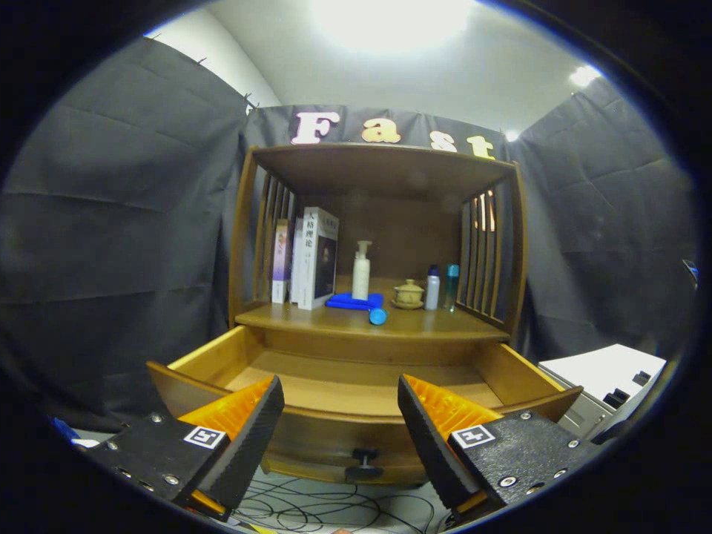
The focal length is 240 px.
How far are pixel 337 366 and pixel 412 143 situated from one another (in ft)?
4.21

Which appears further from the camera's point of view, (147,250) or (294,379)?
(147,250)

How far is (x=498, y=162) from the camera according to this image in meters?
0.38

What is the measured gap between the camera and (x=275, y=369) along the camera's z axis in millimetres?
419

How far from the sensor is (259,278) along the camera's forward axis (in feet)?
1.69

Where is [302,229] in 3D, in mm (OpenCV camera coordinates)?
(-130, -106, 578)

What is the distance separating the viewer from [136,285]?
0.62 m

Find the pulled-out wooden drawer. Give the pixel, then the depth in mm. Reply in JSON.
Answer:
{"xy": [340, 393], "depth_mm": 370}

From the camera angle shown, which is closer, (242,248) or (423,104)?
(242,248)

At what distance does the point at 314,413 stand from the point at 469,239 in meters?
0.69

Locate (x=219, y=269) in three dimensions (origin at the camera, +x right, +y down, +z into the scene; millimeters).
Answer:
(-627, 8, 1000)

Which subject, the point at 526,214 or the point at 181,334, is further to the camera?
the point at 181,334

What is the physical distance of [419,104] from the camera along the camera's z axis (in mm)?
1545

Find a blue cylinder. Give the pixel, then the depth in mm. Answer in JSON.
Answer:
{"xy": [377, 317], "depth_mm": 454}

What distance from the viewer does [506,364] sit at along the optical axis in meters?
0.33

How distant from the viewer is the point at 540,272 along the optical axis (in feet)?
3.25

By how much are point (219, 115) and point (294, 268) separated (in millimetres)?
1219

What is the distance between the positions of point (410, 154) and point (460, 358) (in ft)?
1.66

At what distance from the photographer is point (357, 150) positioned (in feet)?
1.34
